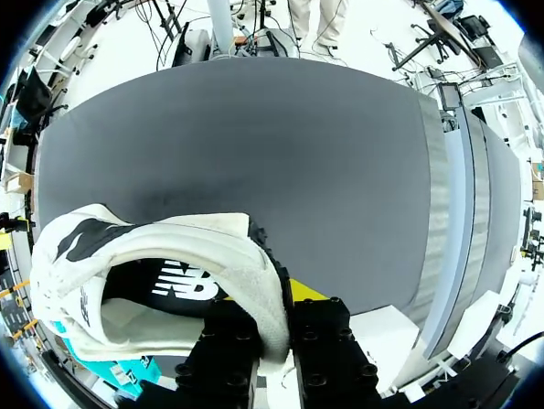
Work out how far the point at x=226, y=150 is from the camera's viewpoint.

0.389 metres

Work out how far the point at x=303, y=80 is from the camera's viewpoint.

0.390 metres

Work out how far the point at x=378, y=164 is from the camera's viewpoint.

0.414 metres

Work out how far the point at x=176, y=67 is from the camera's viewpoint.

0.364 metres

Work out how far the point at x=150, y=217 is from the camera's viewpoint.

0.384 metres

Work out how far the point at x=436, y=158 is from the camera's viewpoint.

0.428 metres

